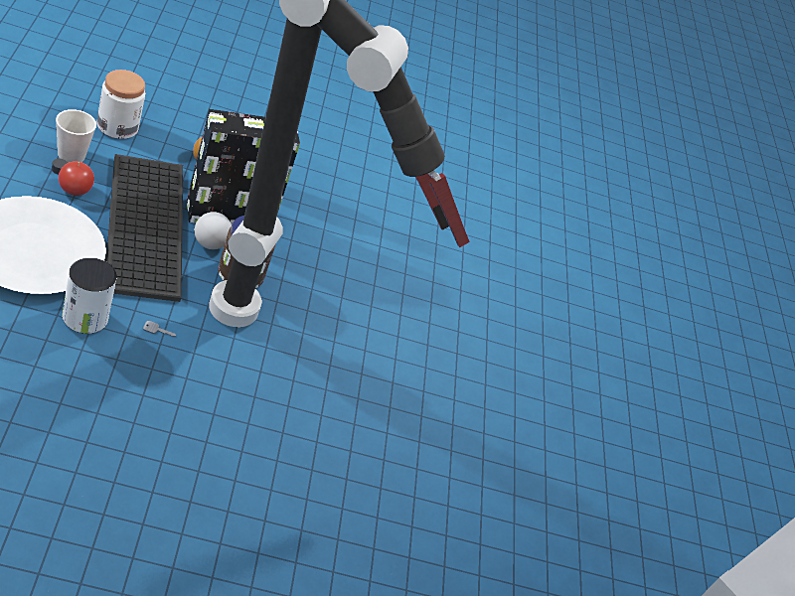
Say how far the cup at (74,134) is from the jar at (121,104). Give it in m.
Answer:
0.13
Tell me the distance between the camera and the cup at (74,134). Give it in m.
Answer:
2.03
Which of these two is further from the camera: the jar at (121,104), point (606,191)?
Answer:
point (606,191)
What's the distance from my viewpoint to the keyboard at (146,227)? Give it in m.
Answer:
2.02
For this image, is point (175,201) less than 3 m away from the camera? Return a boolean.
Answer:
true
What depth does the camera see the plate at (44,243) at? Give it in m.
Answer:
1.93
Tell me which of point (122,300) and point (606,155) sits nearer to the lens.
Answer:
point (122,300)
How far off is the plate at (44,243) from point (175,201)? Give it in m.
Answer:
0.27
